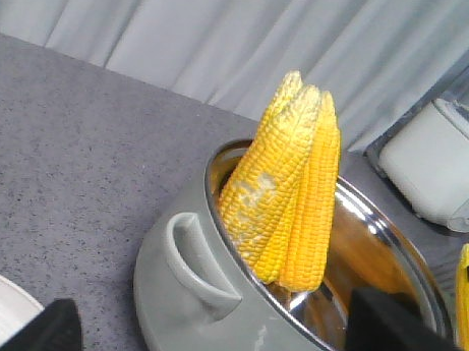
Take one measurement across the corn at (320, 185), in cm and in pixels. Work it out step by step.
Physical size ≈ 15.6 cm
Edges: (297, 291), (335, 120)
Size in pixels = √((335 − 297)² + (291 − 120)²) = 175 px
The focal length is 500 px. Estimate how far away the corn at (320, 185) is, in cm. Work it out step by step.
Depth = focal length × physical size ÷ size in pixels = 500 × 15.6 ÷ 175 = 44.6 cm
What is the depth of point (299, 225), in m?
0.437
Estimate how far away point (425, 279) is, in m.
0.450
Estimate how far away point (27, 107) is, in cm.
54.1
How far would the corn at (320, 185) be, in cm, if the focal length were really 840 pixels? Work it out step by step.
Depth = focal length × physical size ÷ size in pixels = 840 × 15.6 ÷ 175 = 74.9 cm
